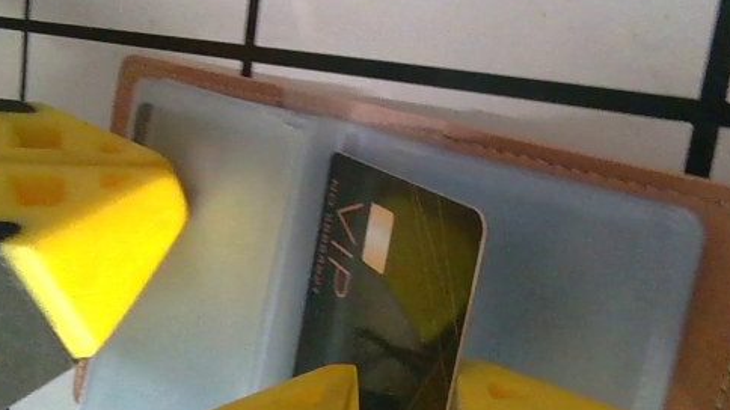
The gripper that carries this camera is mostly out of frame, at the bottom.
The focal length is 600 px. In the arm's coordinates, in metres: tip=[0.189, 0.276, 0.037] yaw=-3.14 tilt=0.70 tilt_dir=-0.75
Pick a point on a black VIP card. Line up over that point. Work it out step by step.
Black VIP card: at (386, 290)
Going straight down, the gripper lands at: (421, 382)
Error right in the image ≈ -0.010 m
Error up in the image ≈ 0.014 m
Image right, in the arm's axes = (cos(yaw), sin(yaw)) = (cos(-3.14), sin(-3.14)) = (-1.000, -0.002)
Image up, in the arm's axes = (-sin(yaw), cos(yaw)) = (0.002, -1.000)
Move = error right * image right + error up * image up = -0.010 * (-1.000, -0.002) + 0.014 * (0.002, -1.000) = (0.010, -0.014) m
New position = tip + move = (0.189, 0.276) + (0.010, -0.014) = (0.199, 0.262) m
Distance to move = sqrt(0.010^2 + (-0.014)^2) = 0.017 m
Lined up before the move (within 0.02 m)? 0.017 < 0.02, so yes
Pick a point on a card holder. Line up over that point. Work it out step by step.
Card holder: at (631, 260)
Going straight down, the gripper lands at: (421, 382)
Error right in the image ≈ 0.030 m
Error up in the image ≈ 0.021 m
Image right, in the arm's axes = (cos(yaw), sin(yaw)) = (cos(-3.14), sin(-3.14)) = (-1.000, -0.002)
Image up, in the arm's axes = (-sin(yaw), cos(yaw)) = (0.002, -1.000)
Move = error right * image right + error up * image up = 0.030 * (-1.000, -0.002) + 0.021 * (0.002, -1.000) = (-0.030, -0.021) m
New position = tip + move = (0.189, 0.276) + (-0.030, -0.021) = (0.159, 0.255) m
Distance to move = sqrt((-0.030)^2 + (-0.021)^2) = 0.037 m
Lined up before the move (within 0.02 m)? 0.037 >= 0.02, so no
